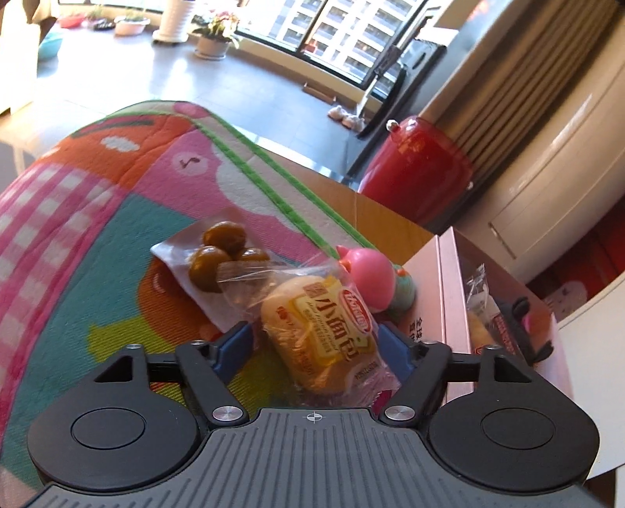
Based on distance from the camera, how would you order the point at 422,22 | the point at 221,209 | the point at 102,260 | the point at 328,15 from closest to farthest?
1. the point at 102,260
2. the point at 221,209
3. the point at 422,22
4. the point at 328,15

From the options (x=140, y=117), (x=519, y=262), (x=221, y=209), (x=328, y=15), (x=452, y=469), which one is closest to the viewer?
(x=452, y=469)

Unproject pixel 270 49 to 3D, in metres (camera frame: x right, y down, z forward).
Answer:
(-0.370, -1.742, 2.001)

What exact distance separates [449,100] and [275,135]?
976mm

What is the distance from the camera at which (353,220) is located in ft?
0.934

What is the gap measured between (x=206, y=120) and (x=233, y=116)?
134.6 cm

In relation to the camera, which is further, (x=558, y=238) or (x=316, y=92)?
(x=316, y=92)

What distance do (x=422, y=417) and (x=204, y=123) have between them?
0.998ft

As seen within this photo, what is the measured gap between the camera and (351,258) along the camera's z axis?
200 millimetres

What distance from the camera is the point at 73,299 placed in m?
0.118

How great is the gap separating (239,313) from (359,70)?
2.720 metres

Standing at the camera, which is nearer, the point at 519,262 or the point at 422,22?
the point at 519,262

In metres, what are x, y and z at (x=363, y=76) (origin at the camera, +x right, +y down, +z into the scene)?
(0.442, -1.615, 2.255)

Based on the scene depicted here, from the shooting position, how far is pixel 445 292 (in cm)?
18.3

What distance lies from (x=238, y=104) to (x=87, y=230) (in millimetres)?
1664

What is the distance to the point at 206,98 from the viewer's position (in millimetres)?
1415

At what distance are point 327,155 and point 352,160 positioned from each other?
0.665 feet

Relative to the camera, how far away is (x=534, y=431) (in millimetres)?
44

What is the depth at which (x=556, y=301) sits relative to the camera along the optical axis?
754 millimetres

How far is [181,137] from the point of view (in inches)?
9.19

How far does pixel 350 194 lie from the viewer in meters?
0.317

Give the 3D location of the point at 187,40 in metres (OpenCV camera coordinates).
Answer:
(-1.078, -1.833, 1.821)

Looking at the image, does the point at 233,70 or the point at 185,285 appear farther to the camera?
the point at 233,70
